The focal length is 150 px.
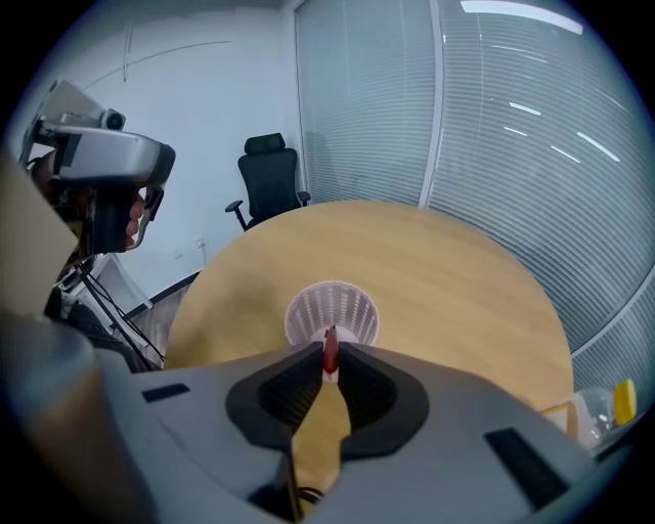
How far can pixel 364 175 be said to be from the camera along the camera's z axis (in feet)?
2.761

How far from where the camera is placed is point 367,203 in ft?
2.178

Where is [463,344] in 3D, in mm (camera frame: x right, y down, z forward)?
(215, 125, 185)

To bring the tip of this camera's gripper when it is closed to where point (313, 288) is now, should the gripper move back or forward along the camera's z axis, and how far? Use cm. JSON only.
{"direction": "forward", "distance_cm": 5.8}

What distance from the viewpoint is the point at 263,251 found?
39.4cm

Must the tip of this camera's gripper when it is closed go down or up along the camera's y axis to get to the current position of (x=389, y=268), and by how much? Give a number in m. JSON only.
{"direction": "up", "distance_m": 0.048}

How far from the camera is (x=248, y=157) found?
107.1 centimetres

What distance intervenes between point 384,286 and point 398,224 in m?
0.304

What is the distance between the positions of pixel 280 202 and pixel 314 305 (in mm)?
1364

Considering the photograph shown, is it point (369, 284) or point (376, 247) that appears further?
point (376, 247)

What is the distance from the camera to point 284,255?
14.82 inches

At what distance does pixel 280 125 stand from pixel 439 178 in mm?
1381

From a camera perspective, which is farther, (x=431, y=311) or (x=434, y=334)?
(x=431, y=311)

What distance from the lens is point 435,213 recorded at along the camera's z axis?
0.595 metres

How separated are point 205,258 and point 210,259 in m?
0.054

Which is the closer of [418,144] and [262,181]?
[418,144]

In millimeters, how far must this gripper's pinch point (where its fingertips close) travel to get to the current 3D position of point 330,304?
80

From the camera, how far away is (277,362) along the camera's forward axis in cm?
7.0

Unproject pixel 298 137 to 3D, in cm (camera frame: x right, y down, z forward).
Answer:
(-26.2, -110.2, 108.1)

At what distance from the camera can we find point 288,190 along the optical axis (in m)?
1.279

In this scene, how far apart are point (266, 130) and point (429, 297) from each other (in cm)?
166.0

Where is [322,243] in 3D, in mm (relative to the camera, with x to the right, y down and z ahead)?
(-17, -63, 412)

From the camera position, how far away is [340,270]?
0.328 metres

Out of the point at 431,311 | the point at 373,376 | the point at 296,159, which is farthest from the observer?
the point at 296,159

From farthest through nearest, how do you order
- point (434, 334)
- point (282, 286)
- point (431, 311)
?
point (282, 286) > point (431, 311) > point (434, 334)

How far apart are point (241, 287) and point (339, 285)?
235 mm

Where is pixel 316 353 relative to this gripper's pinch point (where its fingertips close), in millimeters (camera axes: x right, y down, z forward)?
(-1, 3, -16)
